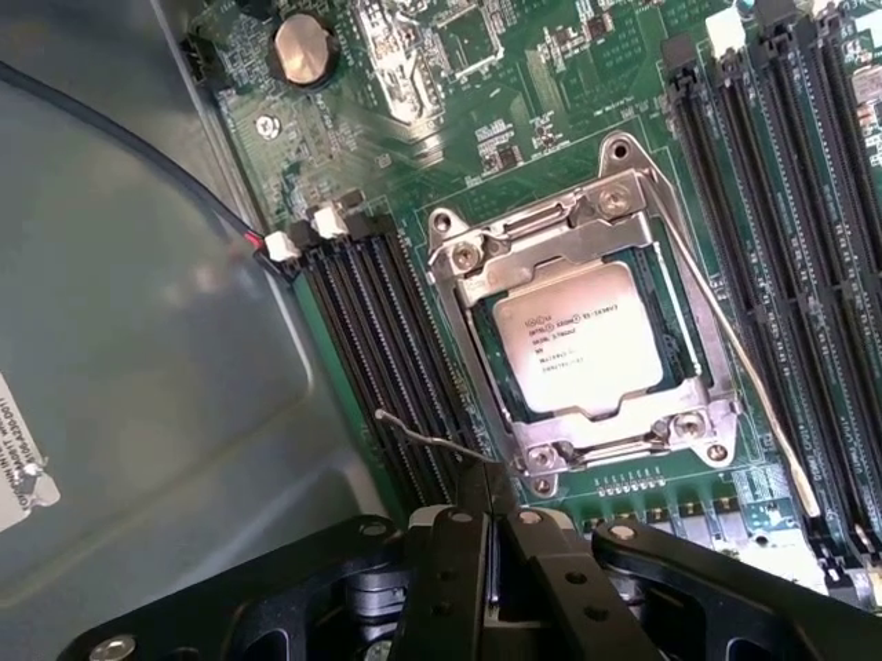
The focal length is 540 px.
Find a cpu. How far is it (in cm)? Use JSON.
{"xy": [586, 336], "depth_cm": 16.2}
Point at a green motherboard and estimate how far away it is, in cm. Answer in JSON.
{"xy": [414, 98], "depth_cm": 16.8}
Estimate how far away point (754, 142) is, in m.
0.139
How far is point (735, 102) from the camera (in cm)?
13.8
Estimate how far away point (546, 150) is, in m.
0.160
